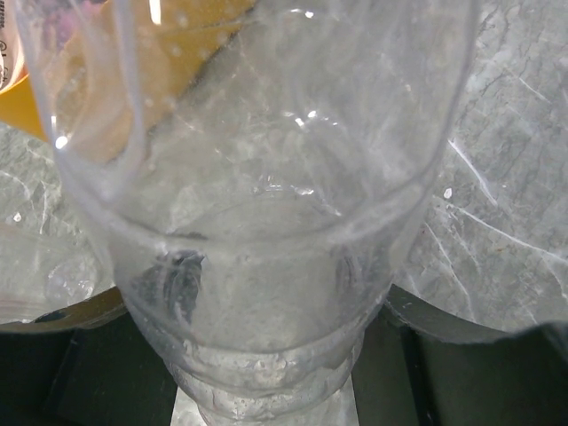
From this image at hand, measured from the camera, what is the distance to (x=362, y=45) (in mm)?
299

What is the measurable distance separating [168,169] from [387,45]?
0.701ft

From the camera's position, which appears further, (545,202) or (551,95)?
(551,95)

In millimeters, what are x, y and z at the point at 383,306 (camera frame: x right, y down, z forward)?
(27, 24, 91)

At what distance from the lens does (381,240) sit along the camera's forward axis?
0.255 metres

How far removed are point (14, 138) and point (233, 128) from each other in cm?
28.0

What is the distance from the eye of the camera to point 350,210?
263mm

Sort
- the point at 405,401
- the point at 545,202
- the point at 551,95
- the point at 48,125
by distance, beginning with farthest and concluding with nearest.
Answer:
1. the point at 48,125
2. the point at 551,95
3. the point at 545,202
4. the point at 405,401

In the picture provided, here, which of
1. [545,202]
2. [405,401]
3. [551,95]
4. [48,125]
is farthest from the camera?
[48,125]

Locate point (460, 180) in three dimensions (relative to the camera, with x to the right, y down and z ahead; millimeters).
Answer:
(132, -26, 256)

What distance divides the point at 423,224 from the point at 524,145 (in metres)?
0.097

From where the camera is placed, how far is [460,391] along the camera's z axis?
0.053 meters

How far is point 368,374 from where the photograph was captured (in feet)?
0.330

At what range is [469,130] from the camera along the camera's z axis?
268mm

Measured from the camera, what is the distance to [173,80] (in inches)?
11.66

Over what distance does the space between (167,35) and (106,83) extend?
6.6cm

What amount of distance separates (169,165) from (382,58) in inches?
7.88

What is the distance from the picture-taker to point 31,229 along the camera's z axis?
335mm

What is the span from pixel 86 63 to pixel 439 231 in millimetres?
314

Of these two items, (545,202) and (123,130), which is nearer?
(545,202)

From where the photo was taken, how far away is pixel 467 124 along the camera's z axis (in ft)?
0.885

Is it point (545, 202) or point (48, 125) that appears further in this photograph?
point (48, 125)

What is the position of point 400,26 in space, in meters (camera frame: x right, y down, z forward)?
(0.104, -0.167, 0.303)
